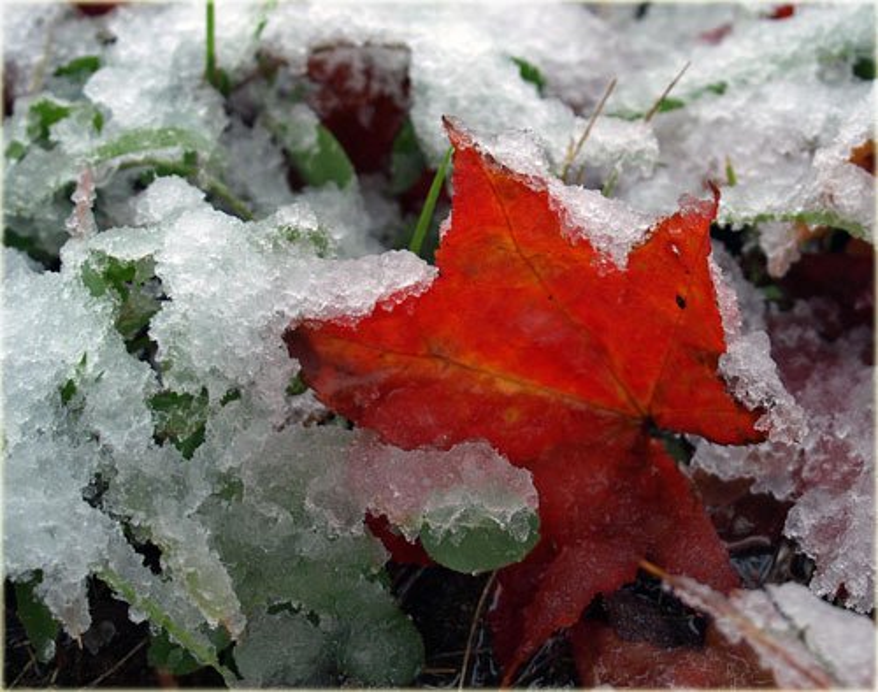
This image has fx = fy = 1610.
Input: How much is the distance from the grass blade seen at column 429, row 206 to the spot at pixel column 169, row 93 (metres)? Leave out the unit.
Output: 0.066
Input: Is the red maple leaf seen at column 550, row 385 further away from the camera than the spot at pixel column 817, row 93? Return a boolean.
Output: false
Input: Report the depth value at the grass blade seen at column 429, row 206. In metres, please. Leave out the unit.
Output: 0.270
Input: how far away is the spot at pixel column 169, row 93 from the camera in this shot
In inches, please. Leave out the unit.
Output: 12.0
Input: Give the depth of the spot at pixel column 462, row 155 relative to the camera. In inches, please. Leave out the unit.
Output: 9.2
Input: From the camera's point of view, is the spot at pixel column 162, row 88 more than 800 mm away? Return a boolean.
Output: false
